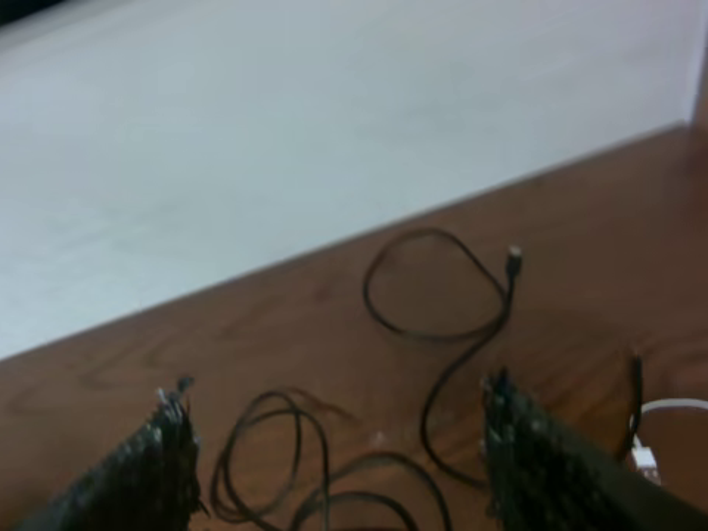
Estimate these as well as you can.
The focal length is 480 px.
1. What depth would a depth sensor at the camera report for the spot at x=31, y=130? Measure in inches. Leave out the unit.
20.0
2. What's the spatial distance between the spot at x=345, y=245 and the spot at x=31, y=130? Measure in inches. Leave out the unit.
16.0
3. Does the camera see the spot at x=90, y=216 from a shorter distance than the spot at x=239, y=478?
no
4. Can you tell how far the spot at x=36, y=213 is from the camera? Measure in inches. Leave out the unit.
22.2
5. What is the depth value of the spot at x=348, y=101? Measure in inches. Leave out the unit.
22.4
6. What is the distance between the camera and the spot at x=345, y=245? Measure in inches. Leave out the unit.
26.8
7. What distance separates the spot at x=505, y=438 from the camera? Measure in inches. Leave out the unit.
3.2
